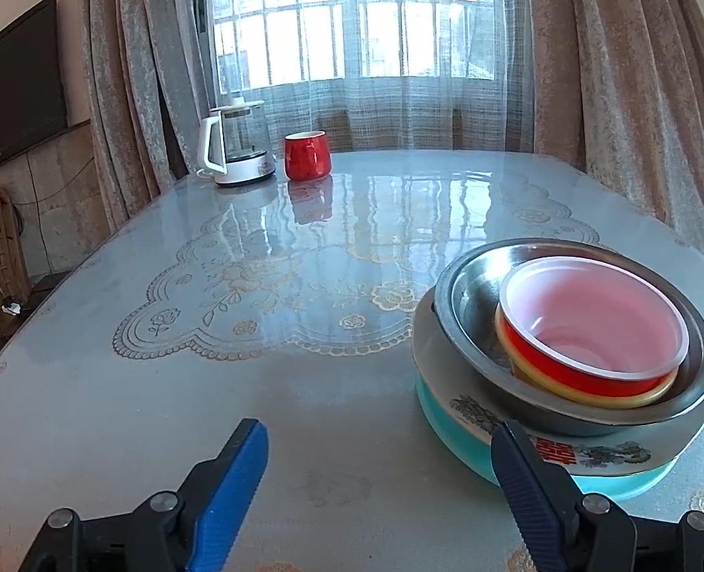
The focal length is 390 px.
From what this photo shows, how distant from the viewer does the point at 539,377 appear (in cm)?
15.8

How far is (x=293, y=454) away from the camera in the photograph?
212 millimetres

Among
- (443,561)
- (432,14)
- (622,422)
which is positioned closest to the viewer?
(622,422)

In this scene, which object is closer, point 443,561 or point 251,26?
point 443,561

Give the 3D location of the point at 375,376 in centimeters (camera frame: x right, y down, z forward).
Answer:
(1.6, 6.3, 26.5)

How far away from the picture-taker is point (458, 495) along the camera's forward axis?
0.178 m

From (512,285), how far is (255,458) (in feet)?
0.540

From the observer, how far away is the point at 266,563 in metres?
0.152

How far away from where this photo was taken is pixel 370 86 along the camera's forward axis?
109.1 cm

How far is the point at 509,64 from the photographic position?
3.325ft

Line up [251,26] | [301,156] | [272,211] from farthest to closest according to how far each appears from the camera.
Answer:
1. [251,26]
2. [301,156]
3. [272,211]

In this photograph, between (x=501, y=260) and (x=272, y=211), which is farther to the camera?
(x=272, y=211)

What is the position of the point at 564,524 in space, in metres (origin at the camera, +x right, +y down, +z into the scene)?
(0.042, 0.047, 0.058)

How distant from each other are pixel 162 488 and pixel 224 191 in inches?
25.05

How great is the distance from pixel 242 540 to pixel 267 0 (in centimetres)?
148.3

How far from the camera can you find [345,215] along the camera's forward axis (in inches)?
21.59

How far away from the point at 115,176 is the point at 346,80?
857mm

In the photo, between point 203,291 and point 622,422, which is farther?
point 203,291

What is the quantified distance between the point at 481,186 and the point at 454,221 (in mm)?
188

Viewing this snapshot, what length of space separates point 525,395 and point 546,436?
0.038 metres

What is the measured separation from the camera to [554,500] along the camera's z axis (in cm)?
6.5

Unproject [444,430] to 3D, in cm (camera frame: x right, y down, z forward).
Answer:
(5.2, 8.0, 20.0)

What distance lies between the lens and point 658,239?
445mm
